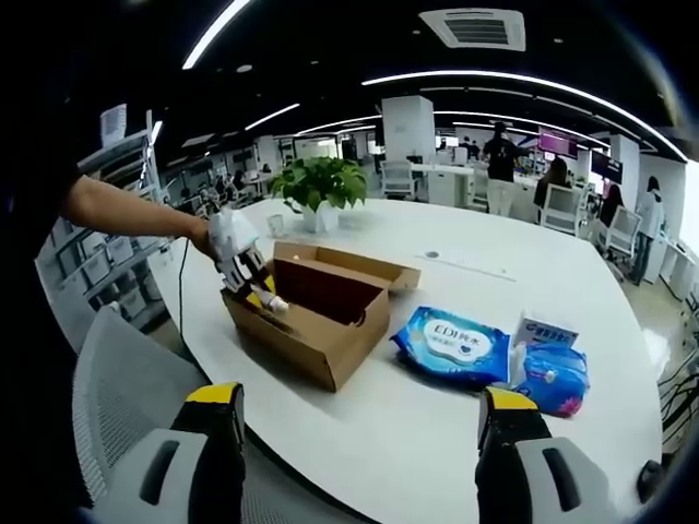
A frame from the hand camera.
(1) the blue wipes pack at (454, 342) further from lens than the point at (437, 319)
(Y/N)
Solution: N
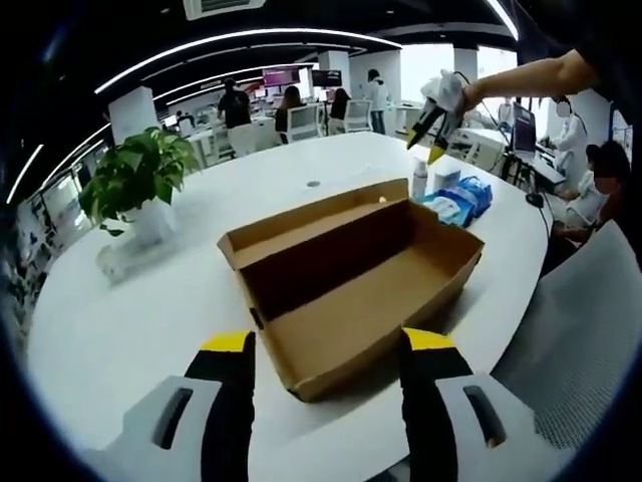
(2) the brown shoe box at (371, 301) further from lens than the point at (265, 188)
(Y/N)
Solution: N
